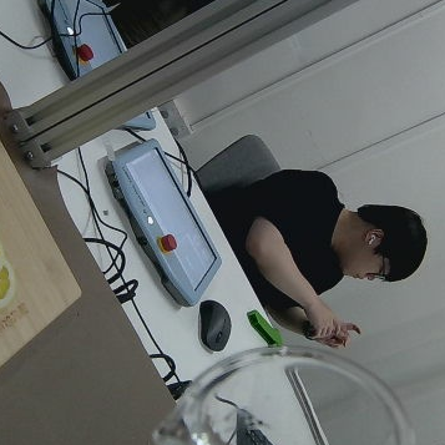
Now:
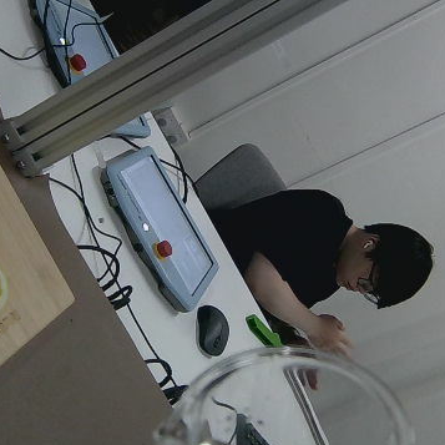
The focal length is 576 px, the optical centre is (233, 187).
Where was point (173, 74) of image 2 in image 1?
[187, 67]
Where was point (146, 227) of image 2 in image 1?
[150, 220]
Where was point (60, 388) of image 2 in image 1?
[66, 383]
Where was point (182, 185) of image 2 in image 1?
[186, 178]
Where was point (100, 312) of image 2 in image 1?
[106, 306]
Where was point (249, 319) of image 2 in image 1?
[251, 315]
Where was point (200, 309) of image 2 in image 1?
[202, 304]
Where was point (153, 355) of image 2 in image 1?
[157, 350]
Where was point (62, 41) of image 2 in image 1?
[70, 31]
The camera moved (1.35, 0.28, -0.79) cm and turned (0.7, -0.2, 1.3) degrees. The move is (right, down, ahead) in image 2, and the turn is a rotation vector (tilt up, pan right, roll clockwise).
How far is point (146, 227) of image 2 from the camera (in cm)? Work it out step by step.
Match in image 1: (150, 220)
Lens distortion: small
Corrected for the turn = (150, 220) rotated by (-0.7, 0.2, -1.3) degrees = (153, 229)
Shift in x = 153 - 146 = 7 px, too small to triangulate
Depth by eye ≈ 99.8 cm
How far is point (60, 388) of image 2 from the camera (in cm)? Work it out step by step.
Match in image 1: (66, 383)
Lens distortion: small
Corrected for the turn = (66, 383) rotated by (-0.7, 0.2, -1.3) degrees = (72, 394)
Shift in x = 72 - 60 = 12 px
Pixels from centre = 72 - 233 = -161 px
Depth = (focal length · move right - pixels from centre · move ahead) / shift = (576 · 1.35 - (-161) · (-0.79)) / 12 = (777.6 - 127.19) / 12 = 650.41 / 12 = 54.2 cm
